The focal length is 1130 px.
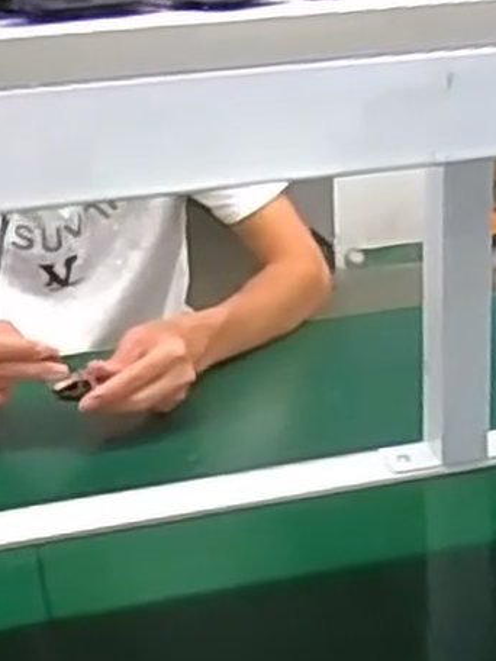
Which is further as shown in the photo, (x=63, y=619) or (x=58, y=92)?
(x=63, y=619)

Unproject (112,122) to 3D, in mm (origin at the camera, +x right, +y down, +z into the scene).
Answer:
(-42, -64, 343)

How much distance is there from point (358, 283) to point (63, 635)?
2.051 meters

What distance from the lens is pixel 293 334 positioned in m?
1.160

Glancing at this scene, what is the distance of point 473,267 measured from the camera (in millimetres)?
850

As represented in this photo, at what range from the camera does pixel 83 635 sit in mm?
738

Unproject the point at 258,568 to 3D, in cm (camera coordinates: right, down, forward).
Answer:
(0.7, 16.9, 83.7)

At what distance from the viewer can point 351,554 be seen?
0.889m

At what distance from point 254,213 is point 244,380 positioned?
0.174 m

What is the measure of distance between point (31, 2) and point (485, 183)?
0.533 m

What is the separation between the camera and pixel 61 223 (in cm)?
115.9

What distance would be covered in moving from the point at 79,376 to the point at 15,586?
0.684ft

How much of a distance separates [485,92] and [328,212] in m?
2.463

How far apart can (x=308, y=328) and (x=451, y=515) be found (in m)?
0.302

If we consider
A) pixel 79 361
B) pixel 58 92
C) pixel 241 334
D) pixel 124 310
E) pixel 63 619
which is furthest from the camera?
pixel 124 310

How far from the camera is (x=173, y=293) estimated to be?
4.239 feet

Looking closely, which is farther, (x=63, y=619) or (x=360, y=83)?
(x=63, y=619)

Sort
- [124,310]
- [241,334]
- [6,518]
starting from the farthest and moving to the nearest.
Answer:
[124,310]
[241,334]
[6,518]

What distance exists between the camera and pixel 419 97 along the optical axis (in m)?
0.372

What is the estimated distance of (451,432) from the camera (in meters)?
0.883

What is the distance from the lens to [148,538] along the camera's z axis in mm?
844

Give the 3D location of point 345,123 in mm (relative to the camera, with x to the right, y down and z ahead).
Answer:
(32, -68, 369)

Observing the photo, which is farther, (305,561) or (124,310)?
(124,310)
